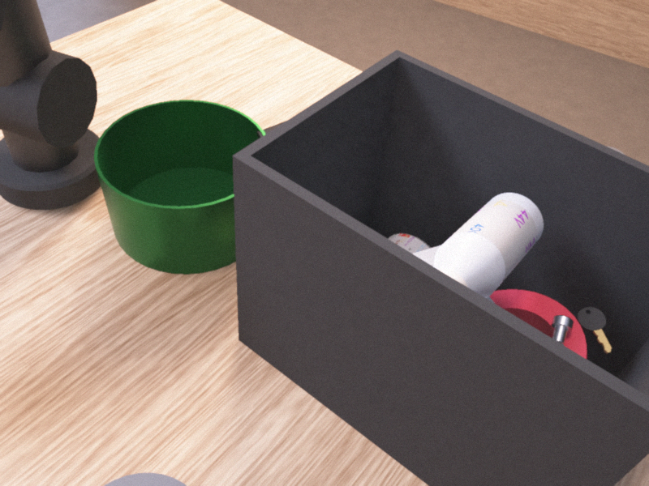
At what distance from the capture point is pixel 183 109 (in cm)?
67.1

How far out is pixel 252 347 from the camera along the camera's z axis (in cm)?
56.4

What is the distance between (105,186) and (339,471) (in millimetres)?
329

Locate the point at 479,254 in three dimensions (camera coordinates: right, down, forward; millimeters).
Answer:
(106, 8, 422)

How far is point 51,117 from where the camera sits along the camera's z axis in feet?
1.952

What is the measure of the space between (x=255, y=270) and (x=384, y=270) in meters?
0.136

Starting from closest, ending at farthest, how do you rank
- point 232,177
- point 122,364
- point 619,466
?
point 619,466, point 122,364, point 232,177

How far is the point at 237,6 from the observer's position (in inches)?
104.34

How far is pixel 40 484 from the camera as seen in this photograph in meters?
0.471

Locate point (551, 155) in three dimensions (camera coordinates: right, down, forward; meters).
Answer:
(0.177, -0.068, 0.482)

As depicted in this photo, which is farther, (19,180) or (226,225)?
(19,180)

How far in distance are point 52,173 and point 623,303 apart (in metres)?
0.572

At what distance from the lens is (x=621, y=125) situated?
2.273m

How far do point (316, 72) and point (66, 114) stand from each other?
1.297 feet

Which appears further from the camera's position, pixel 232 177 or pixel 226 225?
pixel 232 177

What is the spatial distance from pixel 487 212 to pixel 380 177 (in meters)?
0.171

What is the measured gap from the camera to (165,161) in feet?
2.331

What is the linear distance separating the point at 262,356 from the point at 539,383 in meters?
0.280

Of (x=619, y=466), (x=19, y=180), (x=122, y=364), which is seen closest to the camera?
(x=619, y=466)

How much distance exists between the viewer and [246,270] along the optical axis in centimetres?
49.2

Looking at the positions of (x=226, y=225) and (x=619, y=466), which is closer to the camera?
(x=619, y=466)

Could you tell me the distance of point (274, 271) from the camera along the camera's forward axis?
0.464 metres

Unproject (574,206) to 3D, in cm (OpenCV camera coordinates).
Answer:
(20.0, -3.0, 49.3)
